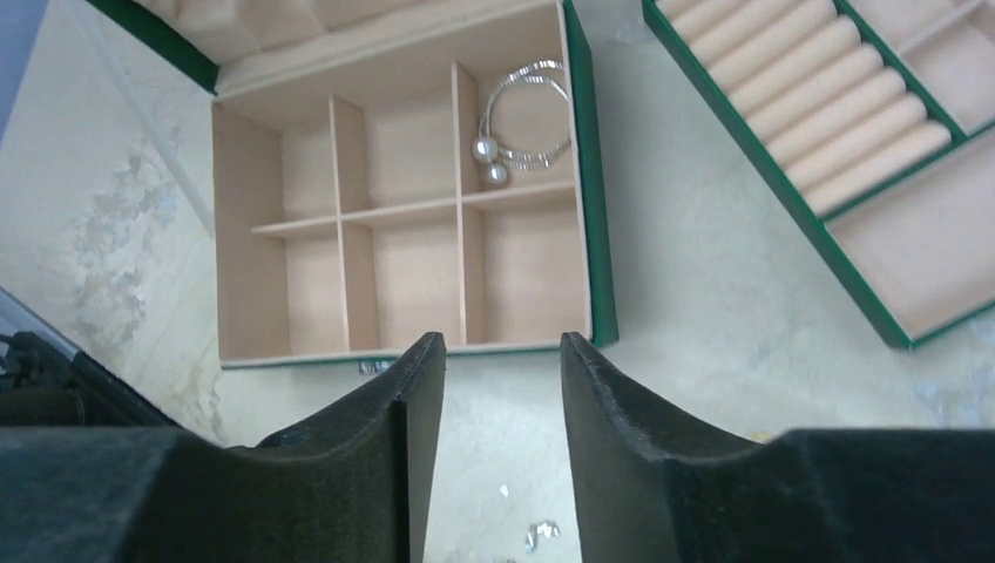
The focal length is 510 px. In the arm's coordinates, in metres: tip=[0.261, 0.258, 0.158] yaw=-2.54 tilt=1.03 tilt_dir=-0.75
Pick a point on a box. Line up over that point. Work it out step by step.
Box: pixel (844, 85)
Going straight down, the gripper lands at: (594, 341)
Offset right in the image ~ 0.124 m
Offset up in the image ~ 0.119 m
Image right, in the arm's axes = (cos(yaw), sin(yaw)) = (cos(-2.54), sin(-2.54)) = (-0.824, -0.566)
Image up, in the arm's axes = (-sin(yaw), cos(yaw)) = (0.566, -0.824)
Move = offset right * image right + offset up * image up = 0.124 * (-0.824, -0.566) + 0.119 * (0.566, -0.824) = (-0.035, -0.168) m
New position = tip + move = (0.261, 0.258) + (-0.035, -0.168) = (0.226, 0.090) m
Length of the move = sqrt((-0.035)**2 + (-0.168)**2) = 0.172 m
Lined up before the move (within 0.02 m)? 0.172 >= 0.02, so no
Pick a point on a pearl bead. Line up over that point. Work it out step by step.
Pearl bead: pixel (485, 146)
Going straight down, the gripper lands at: (594, 341)
Offset right in the image ~ -0.056 m
Offset up in the image ~ 0.111 m
Image right, in the arm's axes = (cos(yaw), sin(yaw)) = (cos(-2.54), sin(-2.54)) = (-0.824, -0.566)
Image up, in the arm's axes = (-sin(yaw), cos(yaw)) = (0.566, -0.824)
Move = offset right * image right + offset up * image up = -0.056 * (-0.824, -0.566) + 0.111 * (0.566, -0.824) = (0.109, -0.060) m
New position = tip + move = (0.261, 0.258) + (0.109, -0.060) = (0.370, 0.198) m
Length of the move = sqrt(0.109**2 + (-0.060)**2) = 0.124 m
Lined up before the move (within 0.02 m)? 0.124 >= 0.02, so no
